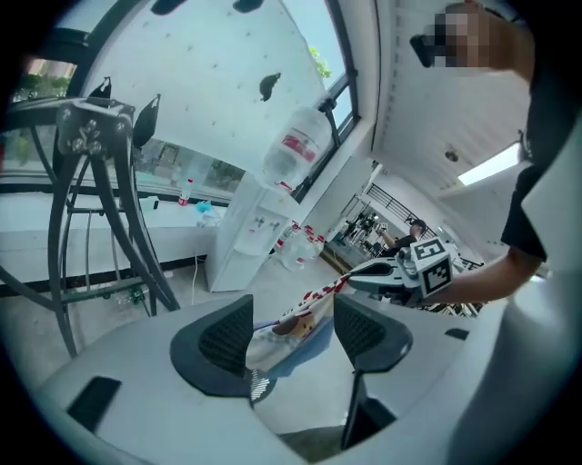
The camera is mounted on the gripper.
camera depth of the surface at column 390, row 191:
6.12m
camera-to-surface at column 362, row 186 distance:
2.02m
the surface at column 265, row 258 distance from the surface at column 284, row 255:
0.83m
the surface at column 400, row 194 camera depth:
5.90m
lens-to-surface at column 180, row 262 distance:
0.83m
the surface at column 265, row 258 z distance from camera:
0.95m
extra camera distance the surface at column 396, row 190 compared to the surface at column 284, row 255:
4.21m
